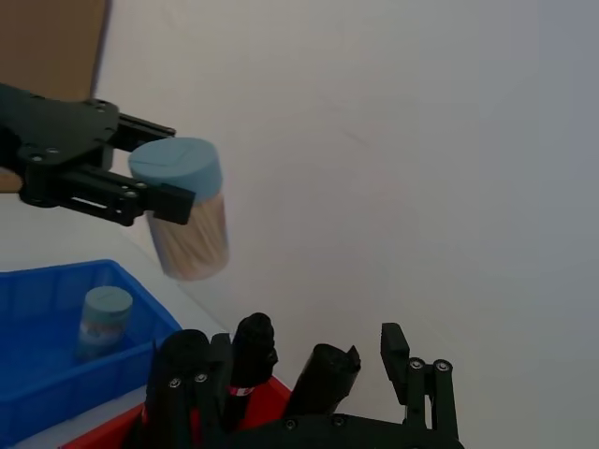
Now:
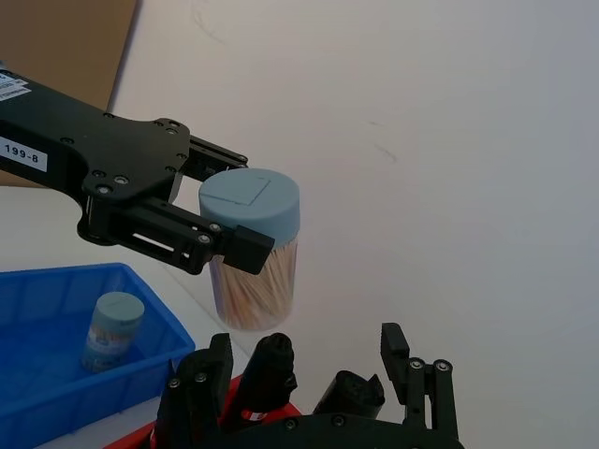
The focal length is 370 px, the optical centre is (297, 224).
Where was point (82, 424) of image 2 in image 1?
[80, 410]
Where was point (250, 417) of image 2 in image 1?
[236, 393]
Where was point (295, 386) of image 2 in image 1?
[276, 361]
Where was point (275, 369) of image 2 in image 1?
[256, 345]
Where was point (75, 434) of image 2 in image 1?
[73, 419]
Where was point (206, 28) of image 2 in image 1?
[177, 24]
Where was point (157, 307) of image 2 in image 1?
[145, 298]
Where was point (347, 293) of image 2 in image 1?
[326, 273]
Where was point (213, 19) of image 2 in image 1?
[183, 14]
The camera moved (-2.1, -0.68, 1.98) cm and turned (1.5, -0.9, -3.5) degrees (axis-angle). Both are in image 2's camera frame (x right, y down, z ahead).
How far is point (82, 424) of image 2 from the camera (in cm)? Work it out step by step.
In image 1: (80, 410)
Lens distortion: small
With the camera's turn undone = (80, 410) rotated by (-1.5, 0.9, 3.5) degrees = (74, 407)
Parallax in y = 407 - 424 = -17 px
Pixels from centre = 407 - 224 = 183 px
Depth = (focal length * move down - pixels from centre * move ahead) / parallax = (370 * (-0.68) - 183 * 1.98) / (-17) = (-251.6 - 362.34) / (-17) = -613.94 / (-17) = 36.1 cm
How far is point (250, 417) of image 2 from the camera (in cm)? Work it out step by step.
In image 1: (236, 393)
Lens distortion: small
With the camera's turn undone = (236, 393) rotated by (-1.5, 0.9, 3.5) degrees = (231, 400)
Parallax in x = 231 - 250 = -19 px
Pixels from centre = 231 - 297 = -66 px
Depth = (focal length * move right - pixels from centre * move ahead) / parallax = (370 * (-2.1) - (-66) * 1.98) / (-19) = (-777 - (-130.68)) / (-19) = -646.32 / (-19) = 34.0 cm
